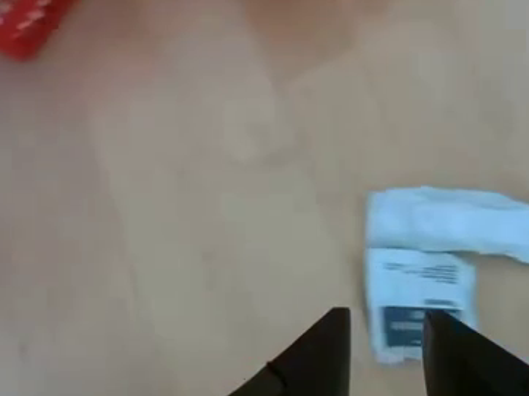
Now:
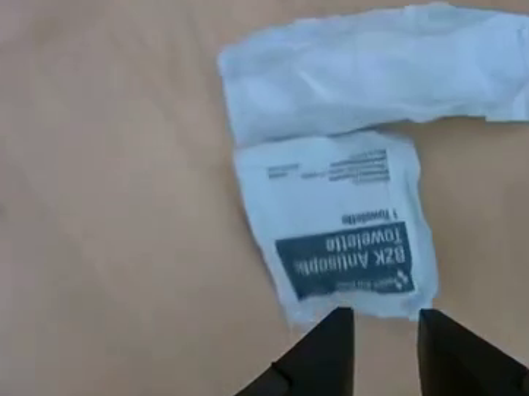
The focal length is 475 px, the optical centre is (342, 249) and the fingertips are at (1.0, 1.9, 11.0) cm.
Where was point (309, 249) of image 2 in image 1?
[403, 315]
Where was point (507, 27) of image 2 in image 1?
out of view
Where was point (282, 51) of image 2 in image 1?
[408, 200]
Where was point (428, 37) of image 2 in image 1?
[491, 209]
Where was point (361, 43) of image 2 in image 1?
[454, 204]
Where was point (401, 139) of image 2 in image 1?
[467, 262]
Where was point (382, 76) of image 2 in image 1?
[462, 224]
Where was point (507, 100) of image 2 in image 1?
out of view
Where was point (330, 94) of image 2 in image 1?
[430, 228]
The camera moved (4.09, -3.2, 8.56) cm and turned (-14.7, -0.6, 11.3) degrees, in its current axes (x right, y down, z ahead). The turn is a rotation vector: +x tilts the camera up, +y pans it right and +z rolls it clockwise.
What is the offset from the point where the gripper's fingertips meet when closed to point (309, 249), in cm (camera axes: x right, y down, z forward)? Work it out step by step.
Same point in image 1: (403, 315)
Lens distortion: small
With the camera's turn undone = (403, 315) rotated by (14.7, 0.6, -11.3) degrees = (408, 179)
Disparity in x = 408 - 309 = 99 px
Pixels from centre = 408 - 342 = 66 px
Depth = (focal length · move right - pixels from centre · move ahead) / disparity = (475 · 4.09 - 66 · 8.56) / 99 = (1942.75 - 564.96) / 99 = 1377.79 / 99 = 13.9 cm
Right of the camera = (x - centre x) · depth / focal length = (309 - 342) · 13.9 / 475 = -1.0 cm
Down from the camera = (y - centre y) · depth / focal length = (249 - 249) · 13.9 / 475 = 0.0 cm
From the fingertips = (right, down, depth) - fingertips = (-1.0, 0.0, 13.9) - (1.0, 1.9, 11.0) = (-2.0, -1.9, 2.9) cm
Is that point where the fingertips would close? no
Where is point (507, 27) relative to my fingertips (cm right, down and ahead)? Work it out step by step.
Same point in image 1: out of view, so can't triangulate
Depth by eye ≈ 12.8 cm
Right of the camera = (x - centre x) · depth / focal length = (507 - 342) · 12.8 / 475 = 4.4 cm
Down from the camera = (y - centre y) · depth / focal length = (27 - 249) · 12.8 / 475 = -6.0 cm
From the fingertips = (right, down, depth) - fingertips = (4.4, -6.0, 12.8) - (1.0, 1.9, 11.0) = (3.4, -7.9, 1.8) cm
Is that point where the fingertips would close? no
